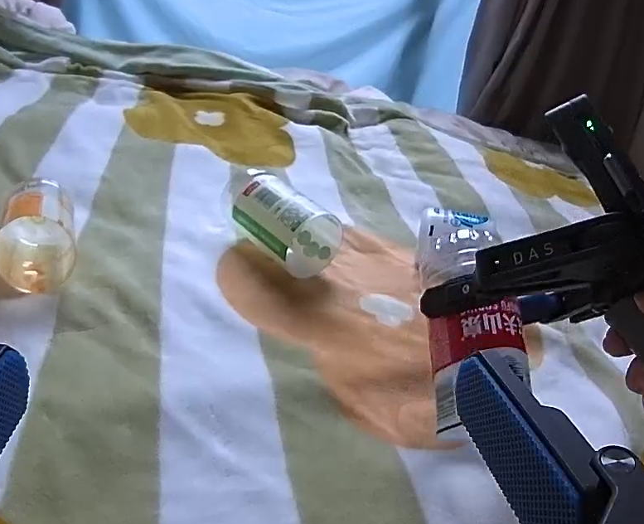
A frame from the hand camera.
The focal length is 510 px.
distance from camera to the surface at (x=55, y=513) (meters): 0.184
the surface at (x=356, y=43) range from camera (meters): 1.264
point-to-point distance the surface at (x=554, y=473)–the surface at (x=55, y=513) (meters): 0.203
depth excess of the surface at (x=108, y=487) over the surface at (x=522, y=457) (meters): 0.119
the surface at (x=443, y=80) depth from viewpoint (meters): 1.358
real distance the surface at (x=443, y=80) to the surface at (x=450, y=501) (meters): 1.293
